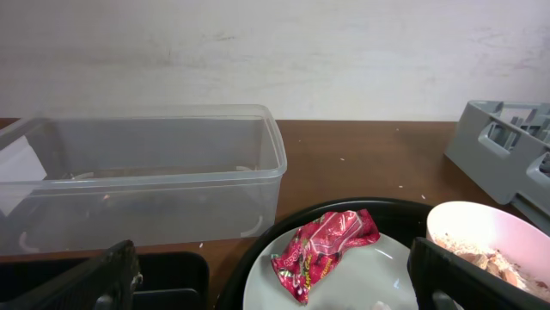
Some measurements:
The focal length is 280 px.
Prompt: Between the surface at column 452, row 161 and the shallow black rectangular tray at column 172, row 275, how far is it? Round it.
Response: 49 centimetres.

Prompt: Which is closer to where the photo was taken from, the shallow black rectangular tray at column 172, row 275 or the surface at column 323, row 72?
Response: The shallow black rectangular tray at column 172, row 275.

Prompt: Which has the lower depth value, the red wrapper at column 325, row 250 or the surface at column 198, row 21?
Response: The red wrapper at column 325, row 250.

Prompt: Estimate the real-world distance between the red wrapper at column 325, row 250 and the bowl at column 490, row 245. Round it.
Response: 19 centimetres.

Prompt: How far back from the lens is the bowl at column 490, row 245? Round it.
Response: 30 centimetres.

